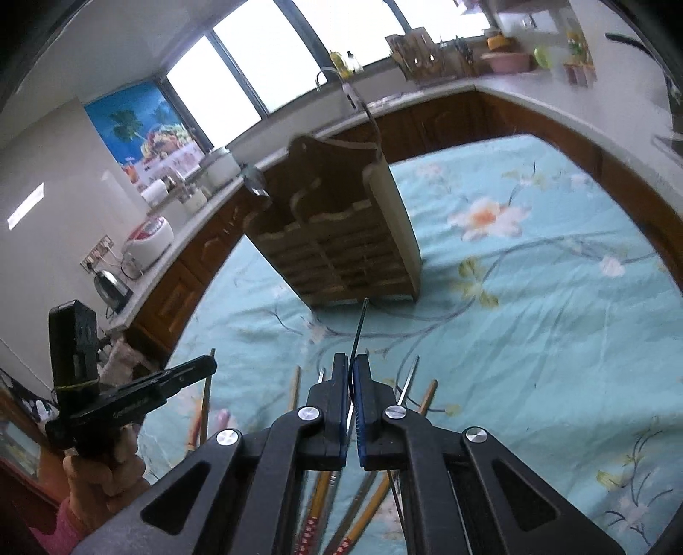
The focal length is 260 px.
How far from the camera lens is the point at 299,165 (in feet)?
0.805

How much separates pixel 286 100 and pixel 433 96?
1266 millimetres

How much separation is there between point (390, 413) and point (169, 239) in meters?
1.478

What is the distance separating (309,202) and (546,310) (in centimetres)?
23.5

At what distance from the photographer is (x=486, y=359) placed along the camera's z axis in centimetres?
18.3

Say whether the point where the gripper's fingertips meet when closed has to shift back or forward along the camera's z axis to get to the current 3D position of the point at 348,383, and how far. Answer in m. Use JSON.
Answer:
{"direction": "back", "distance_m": 0.022}

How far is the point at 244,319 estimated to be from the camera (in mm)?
383

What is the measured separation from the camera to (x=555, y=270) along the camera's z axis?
19.4 centimetres

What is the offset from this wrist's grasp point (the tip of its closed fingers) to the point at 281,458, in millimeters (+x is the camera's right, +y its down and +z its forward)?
(-18, 7, -71)

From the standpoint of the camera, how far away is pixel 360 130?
1.135 metres

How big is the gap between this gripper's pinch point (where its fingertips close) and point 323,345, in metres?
0.150

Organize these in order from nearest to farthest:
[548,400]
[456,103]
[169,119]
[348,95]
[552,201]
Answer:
[548,400]
[552,201]
[456,103]
[348,95]
[169,119]

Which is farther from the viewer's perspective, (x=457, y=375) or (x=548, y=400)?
(x=457, y=375)

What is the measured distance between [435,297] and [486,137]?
124.4 cm

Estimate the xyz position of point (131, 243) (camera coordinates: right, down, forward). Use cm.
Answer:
(-109.5, -24.6, 98.8)

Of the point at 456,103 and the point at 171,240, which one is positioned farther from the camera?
the point at 171,240

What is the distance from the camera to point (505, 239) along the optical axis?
251 millimetres

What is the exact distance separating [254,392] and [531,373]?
277 millimetres

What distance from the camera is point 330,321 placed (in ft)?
0.967

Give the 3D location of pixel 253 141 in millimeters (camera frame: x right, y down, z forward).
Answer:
(-762, -1228, 1785)

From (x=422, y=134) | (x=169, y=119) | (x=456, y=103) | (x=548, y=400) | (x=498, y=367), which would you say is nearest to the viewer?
(x=548, y=400)

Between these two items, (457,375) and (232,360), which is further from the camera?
(232,360)

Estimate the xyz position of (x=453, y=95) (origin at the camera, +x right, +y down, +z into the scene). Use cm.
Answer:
(49.7, -92.1, 89.9)

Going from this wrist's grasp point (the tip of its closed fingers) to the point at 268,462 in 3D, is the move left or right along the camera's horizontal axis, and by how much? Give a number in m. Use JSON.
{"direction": "left", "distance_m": 0.022}

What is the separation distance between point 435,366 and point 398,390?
0.037m

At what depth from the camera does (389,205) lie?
21.4 cm

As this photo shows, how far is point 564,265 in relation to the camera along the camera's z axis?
191 millimetres
